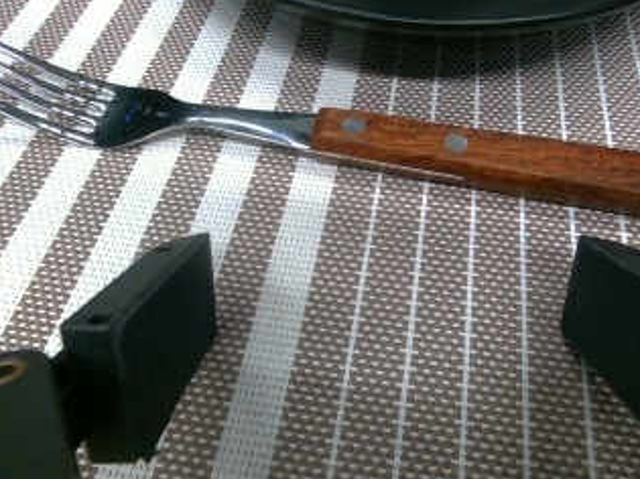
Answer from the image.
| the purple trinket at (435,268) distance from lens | Not visible. |
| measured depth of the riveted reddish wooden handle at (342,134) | 0.11 metres. |
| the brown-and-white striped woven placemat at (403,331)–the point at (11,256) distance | 0.10 metres. |
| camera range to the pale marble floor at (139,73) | Not found. |
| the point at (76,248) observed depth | 0.12 metres. |
